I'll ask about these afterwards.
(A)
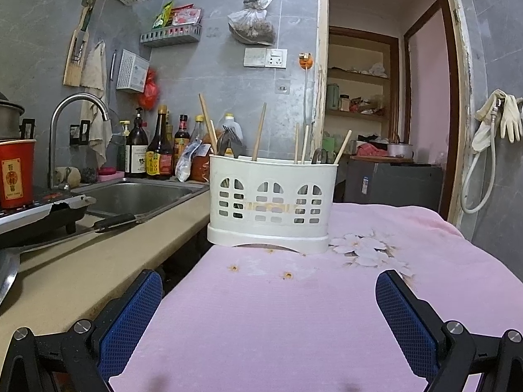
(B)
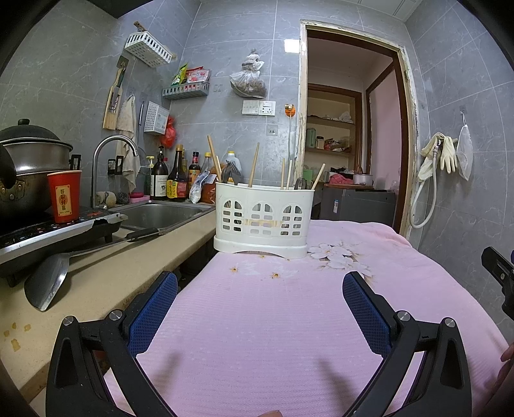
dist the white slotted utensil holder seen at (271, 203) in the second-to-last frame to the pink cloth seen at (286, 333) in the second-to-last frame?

The white slotted utensil holder seen at (271, 203) in the second-to-last frame and the pink cloth seen at (286, 333) in the second-to-last frame are 18.8 centimetres apart.

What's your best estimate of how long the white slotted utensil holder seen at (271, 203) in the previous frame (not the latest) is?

Judging from the image, the white slotted utensil holder seen at (271, 203) in the previous frame (not the latest) is about 17.1 centimetres long.

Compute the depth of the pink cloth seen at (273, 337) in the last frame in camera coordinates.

Along the camera's viewing axis, the pink cloth seen at (273, 337) in the last frame is 15.5 centimetres out.

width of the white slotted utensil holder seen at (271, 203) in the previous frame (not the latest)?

The white slotted utensil holder seen at (271, 203) in the previous frame (not the latest) measures 11.5 centimetres across.

